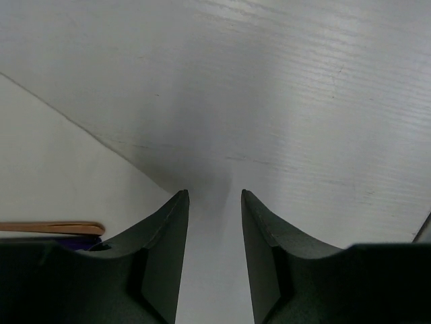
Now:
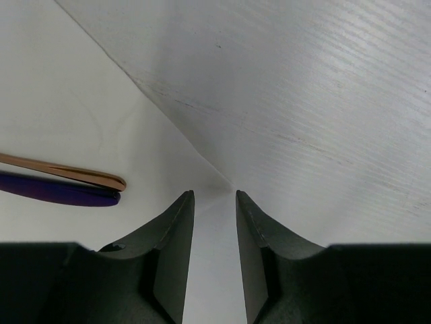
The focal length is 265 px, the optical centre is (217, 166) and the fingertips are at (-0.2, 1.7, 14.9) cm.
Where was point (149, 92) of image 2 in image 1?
[108, 142]
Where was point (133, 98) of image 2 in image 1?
[96, 150]
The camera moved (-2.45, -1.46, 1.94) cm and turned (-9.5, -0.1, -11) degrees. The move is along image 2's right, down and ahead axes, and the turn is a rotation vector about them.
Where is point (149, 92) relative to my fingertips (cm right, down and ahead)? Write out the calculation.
Same point in image 1: (108, 142)
Lens distortion: small
Without the rotation = (108, 142) rotated by (9.5, 0.1, 11) degrees = (116, 76)
Parallax in x = 116 - 149 = -33 px
Pixels from centre = 116 - 217 = -101 px
Depth = (focal length * move right - pixels from centre * move ahead) / parallax = (265 * (-2.45) - (-101) * 1.94) / (-33) = (-649.25 - (-195.94)) / (-33) = -453.31 / (-33) = 13.7 cm
Right of the camera = (x - centre x) * depth / focal length = (149 - 217) * 13.7 / 265 = -3.5 cm
Down from the camera = (y - centre y) * depth / focal length = (92 - 166) * 13.7 / 265 = -3.8 cm
Offset = (right, down, depth) - fingertips = (-3.5, -3.8, 13.7) - (-0.2, 1.7, 14.9) = (-3.3, -5.5, -1.2) cm
Between the fingers? no
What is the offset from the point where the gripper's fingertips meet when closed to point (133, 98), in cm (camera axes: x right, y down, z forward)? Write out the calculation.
Same point in image 1: (96, 150)
Lens distortion: small
Without the rotation = (96, 150) rotated by (9.5, 0.1, 11) degrees = (102, 82)
Parallax in x = 102 - 133 = -31 px
Pixels from centre = 102 - 217 = -115 px
Depth = (focal length * move right - pixels from centre * move ahead) / parallax = (265 * (-2.45) - (-115) * 1.94) / (-31) = (-649.25 - (-223.1)) / (-31) = -426.15 / (-31) = 13.7 cm
Right of the camera = (x - centre x) * depth / focal length = (133 - 217) * 13.7 / 265 = -4.3 cm
Down from the camera = (y - centre y) * depth / focal length = (98 - 166) * 13.7 / 265 = -3.5 cm
Offset = (right, down, depth) - fingertips = (-4.3, -3.5, 13.7) - (-0.2, 1.7, 14.9) = (-4.1, -5.2, -1.2) cm
Between the fingers? no
